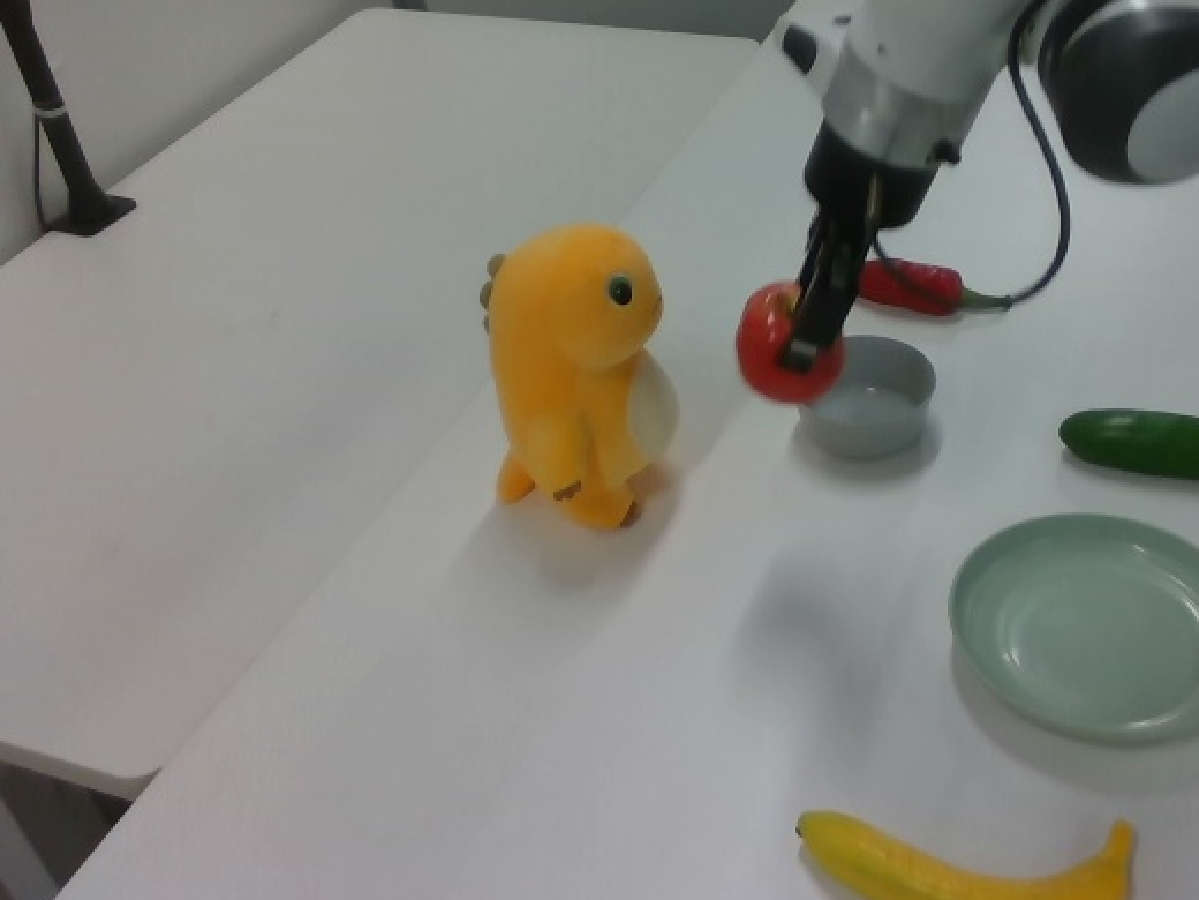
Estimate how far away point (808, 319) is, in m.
0.84
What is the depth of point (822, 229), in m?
0.85
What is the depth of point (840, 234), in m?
0.83
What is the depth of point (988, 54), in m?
0.75
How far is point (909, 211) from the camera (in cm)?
82.6
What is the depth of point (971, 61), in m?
0.74
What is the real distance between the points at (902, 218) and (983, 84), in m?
0.10
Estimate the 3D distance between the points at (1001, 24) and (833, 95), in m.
0.10
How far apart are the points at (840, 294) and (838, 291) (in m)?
0.002
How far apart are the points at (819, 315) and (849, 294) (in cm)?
2.4
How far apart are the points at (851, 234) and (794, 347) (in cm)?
9.1
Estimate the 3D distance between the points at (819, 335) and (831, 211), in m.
0.08
